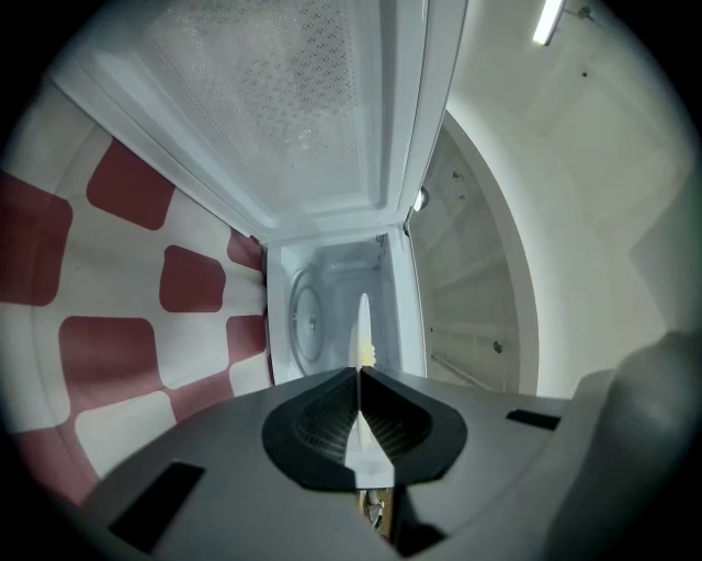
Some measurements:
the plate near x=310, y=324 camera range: 0.35 meters
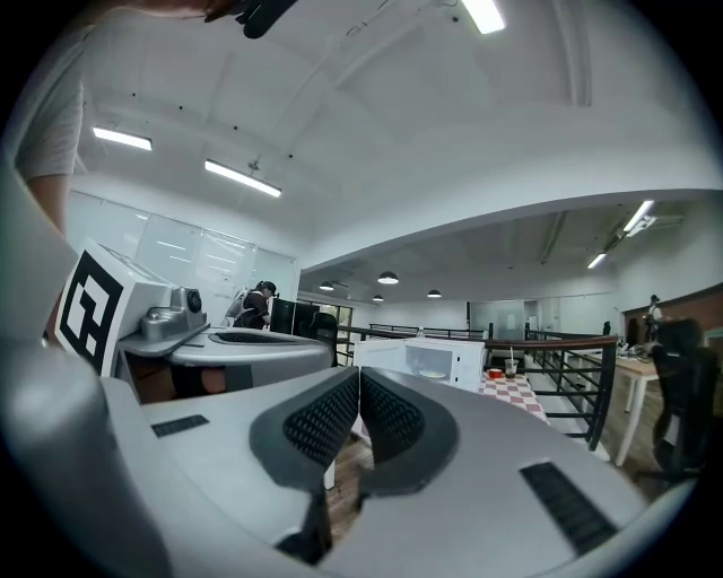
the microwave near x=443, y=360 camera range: 0.93 meters
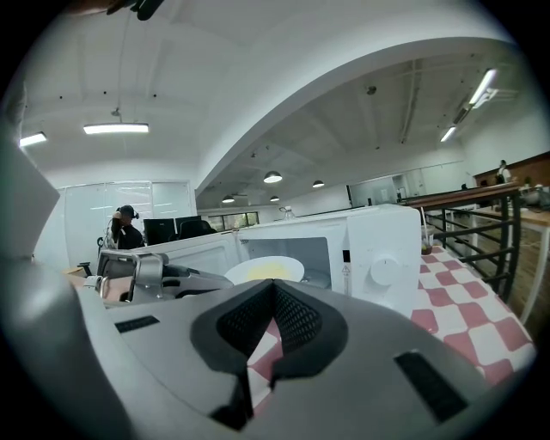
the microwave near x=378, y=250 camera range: 0.14 meters
